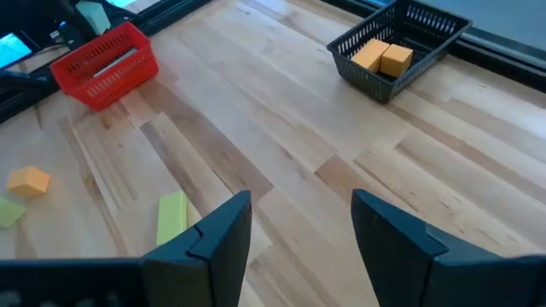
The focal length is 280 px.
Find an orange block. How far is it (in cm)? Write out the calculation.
Position in the image: (29, 179)
Edge pixels: (23, 197), (34, 166)
Apparent size = sqrt((34 - 23)^2 + (197 - 166)^2) = 33 px
Physical size ≈ 4.4 cm
Distance = focal length * physical size / apparent size = 280 * 4.4 / 33 = 37.3 cm
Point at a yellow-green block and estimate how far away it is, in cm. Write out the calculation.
Position in the image: (173, 203)
Edge pixels: (158, 218), (186, 219)
Apparent size = sqrt((186 - 158)^2 + (219 - 218)^2) = 28 px
Physical size ≈ 3.4 cm
Distance = focal length * physical size / apparent size = 280 * 3.4 / 28 = 34.0 cm
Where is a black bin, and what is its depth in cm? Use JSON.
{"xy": [410, 25], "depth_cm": 42.0}
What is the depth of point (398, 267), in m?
0.070
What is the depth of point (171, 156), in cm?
38.4
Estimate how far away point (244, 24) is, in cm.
53.6
